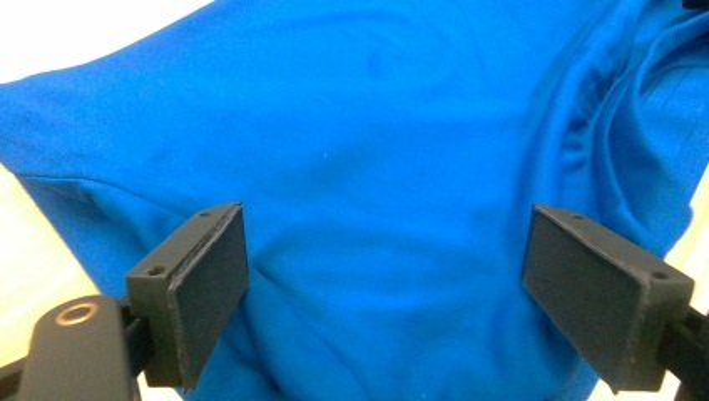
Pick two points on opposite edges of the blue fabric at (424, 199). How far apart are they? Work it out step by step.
Actual size ≈ 19.4 cm
Endpoints: (37, 199), (688, 199)
Size in the image = 688 - 37 = 651 px
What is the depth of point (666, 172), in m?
0.113
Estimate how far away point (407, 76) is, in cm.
15.8
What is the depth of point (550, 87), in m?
0.156
